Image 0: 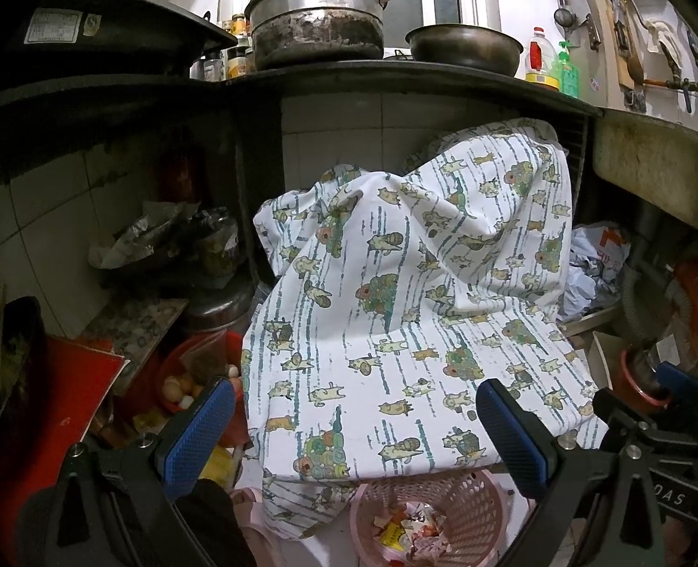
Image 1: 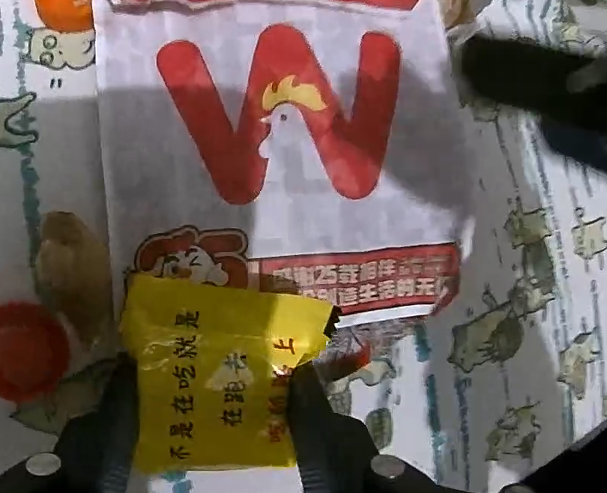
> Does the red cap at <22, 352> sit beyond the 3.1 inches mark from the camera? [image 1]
yes
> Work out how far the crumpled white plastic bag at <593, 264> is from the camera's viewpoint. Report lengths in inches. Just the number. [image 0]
21
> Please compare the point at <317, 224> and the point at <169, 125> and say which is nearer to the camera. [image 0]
point at <317, 224>
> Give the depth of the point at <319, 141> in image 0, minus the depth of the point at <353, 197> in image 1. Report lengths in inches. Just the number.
25
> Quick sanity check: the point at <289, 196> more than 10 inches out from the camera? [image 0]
yes
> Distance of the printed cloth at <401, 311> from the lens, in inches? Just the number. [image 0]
19
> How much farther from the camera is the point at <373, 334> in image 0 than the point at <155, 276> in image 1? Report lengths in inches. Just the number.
14
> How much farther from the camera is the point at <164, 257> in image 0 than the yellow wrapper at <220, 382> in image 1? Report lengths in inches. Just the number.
16
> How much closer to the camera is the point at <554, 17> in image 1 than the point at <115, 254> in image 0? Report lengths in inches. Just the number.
7
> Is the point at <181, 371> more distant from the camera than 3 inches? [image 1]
yes
